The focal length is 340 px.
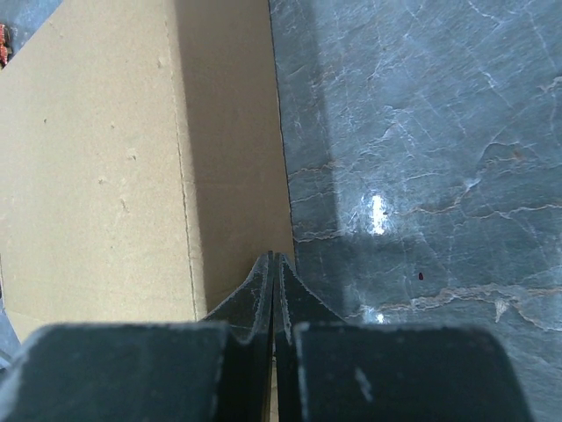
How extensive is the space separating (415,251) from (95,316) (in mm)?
168

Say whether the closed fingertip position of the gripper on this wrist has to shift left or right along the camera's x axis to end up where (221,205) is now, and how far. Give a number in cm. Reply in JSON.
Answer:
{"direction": "left", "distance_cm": 2.1}

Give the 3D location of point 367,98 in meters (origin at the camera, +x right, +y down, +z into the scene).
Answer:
(0.038, -0.048, 0.147)

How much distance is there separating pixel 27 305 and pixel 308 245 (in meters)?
0.23

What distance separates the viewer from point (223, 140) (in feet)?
0.47

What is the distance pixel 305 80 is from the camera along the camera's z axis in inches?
6.48

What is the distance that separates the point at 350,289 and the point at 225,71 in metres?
0.11

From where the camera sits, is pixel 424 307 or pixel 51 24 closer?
pixel 424 307

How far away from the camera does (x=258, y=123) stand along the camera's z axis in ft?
0.52

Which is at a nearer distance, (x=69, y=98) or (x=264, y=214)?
(x=264, y=214)

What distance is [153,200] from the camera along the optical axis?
0.14 m

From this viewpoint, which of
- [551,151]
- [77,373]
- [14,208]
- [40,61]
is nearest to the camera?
[77,373]

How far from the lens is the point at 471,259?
0.413ft

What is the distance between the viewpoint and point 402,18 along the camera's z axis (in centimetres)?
13.5

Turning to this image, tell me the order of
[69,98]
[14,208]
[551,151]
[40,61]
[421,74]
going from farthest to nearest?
[14,208], [40,61], [69,98], [421,74], [551,151]

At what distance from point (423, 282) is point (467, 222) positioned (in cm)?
2.9

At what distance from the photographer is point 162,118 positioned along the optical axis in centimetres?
13.6

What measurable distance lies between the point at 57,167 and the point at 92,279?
73 mm

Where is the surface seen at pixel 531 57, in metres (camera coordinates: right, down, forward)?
(0.083, -0.051, 0.111)

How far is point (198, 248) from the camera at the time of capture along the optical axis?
0.424 ft

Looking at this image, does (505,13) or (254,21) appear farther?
(254,21)

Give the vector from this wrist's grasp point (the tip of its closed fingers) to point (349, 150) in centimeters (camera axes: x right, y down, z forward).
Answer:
(3.3, -4.8, 0.4)

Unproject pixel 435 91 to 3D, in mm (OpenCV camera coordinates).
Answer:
(60, -46, 130)

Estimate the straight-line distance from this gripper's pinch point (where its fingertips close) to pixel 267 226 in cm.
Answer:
1.7

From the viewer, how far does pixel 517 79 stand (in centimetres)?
11.4

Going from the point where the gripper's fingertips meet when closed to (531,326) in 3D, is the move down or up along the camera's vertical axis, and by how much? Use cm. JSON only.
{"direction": "down", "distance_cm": 1.8}

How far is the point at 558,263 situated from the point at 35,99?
28.1 cm
